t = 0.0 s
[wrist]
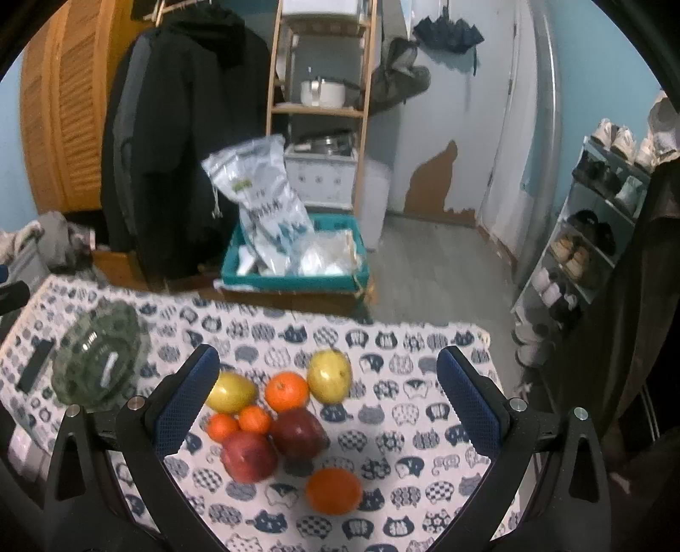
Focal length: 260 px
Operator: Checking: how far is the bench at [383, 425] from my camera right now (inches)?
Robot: 13.1 inches
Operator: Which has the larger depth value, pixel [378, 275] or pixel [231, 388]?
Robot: Pixel [378, 275]
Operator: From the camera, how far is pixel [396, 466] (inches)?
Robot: 11.0 inches
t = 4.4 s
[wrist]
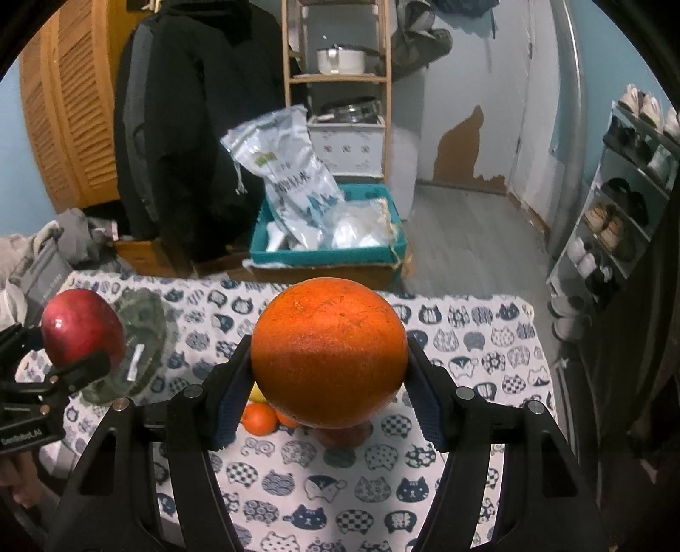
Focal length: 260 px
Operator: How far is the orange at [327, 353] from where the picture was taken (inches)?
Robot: 3.3 inches
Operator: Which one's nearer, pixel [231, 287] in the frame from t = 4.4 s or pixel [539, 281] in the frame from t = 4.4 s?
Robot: Pixel [231, 287] in the frame from t = 4.4 s
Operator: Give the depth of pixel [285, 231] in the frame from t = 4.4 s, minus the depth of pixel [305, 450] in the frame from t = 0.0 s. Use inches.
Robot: 15.3 inches
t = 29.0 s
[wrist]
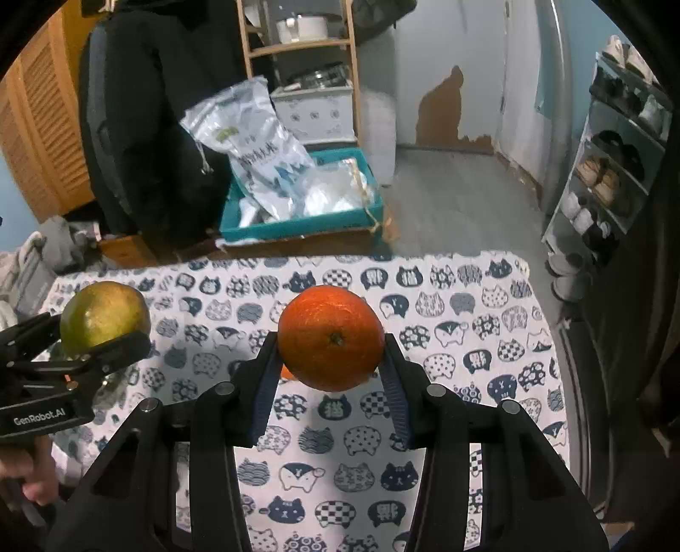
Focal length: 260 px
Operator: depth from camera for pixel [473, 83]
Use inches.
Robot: 41.6 inches
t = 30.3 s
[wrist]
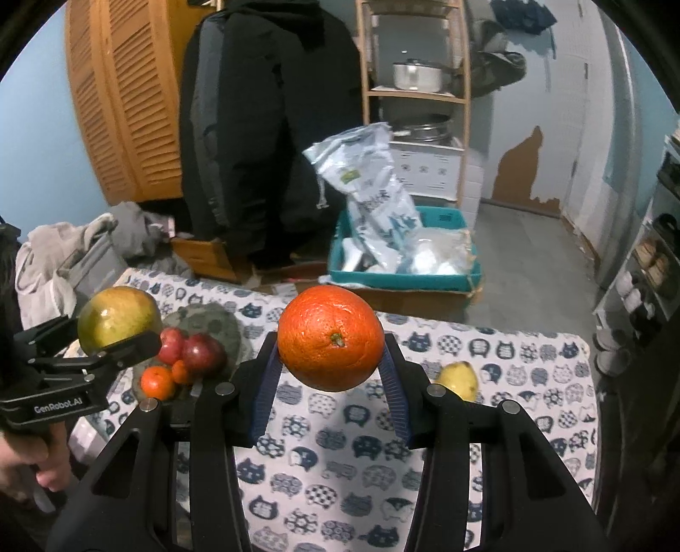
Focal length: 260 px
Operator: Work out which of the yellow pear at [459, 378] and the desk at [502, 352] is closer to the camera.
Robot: The yellow pear
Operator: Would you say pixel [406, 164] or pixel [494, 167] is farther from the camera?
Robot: Pixel [494, 167]
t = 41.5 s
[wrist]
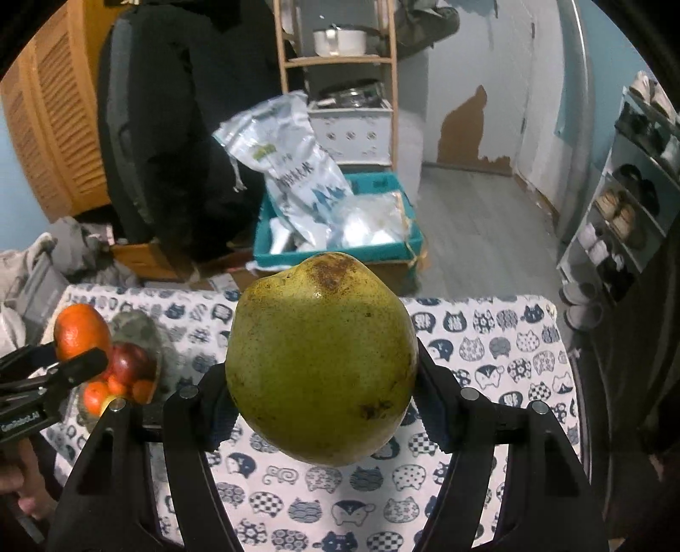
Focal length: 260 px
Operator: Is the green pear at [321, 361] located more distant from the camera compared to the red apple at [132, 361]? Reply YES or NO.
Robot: NO
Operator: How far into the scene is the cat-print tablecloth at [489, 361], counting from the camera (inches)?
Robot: 12.5 inches
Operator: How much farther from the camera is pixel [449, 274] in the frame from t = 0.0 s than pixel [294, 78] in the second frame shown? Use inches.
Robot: 25.7 inches
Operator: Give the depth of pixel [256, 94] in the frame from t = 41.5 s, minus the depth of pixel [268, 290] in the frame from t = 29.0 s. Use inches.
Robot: 5.4 inches
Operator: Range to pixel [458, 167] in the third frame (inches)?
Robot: 51.2 inches
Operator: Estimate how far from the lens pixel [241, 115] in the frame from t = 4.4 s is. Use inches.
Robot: 21.4 inches
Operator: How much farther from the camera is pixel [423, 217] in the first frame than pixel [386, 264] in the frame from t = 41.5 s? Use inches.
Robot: 45.4 inches
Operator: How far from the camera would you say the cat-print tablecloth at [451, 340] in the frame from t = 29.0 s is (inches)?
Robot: 12.3 inches
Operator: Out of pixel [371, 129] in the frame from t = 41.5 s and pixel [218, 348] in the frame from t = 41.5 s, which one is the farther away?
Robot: Pixel [371, 129] in the frame from t = 41.5 s
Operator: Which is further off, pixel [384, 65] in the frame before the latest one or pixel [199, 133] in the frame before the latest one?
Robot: Pixel [384, 65] in the frame before the latest one
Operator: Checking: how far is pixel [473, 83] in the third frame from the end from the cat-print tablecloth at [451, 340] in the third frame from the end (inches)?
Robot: 62.3 inches
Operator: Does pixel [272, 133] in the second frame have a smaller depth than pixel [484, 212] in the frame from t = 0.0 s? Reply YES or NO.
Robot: YES
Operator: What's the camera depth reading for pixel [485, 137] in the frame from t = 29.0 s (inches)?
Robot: 52.2 inches
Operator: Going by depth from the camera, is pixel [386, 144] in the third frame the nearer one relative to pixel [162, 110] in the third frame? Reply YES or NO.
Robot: NO
